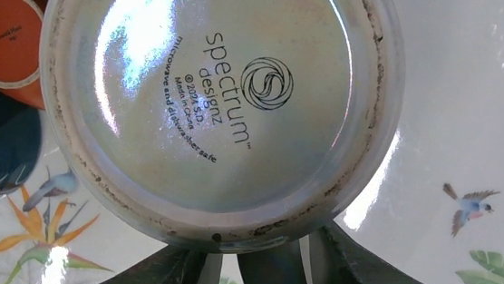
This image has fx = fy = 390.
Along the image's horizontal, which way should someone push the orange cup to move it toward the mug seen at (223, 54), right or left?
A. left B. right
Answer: B
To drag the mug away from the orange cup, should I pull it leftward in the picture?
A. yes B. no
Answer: B
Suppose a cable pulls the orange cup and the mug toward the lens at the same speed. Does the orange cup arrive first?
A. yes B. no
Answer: B
